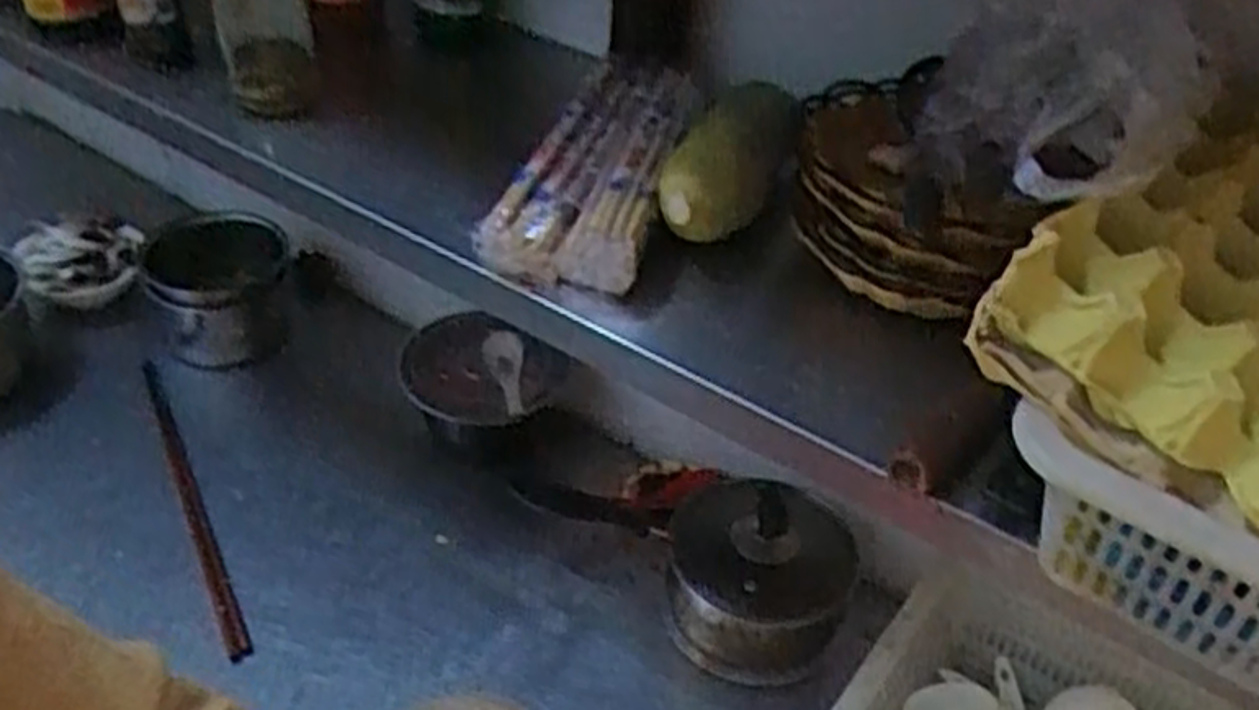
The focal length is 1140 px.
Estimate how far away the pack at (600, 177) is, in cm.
76.7
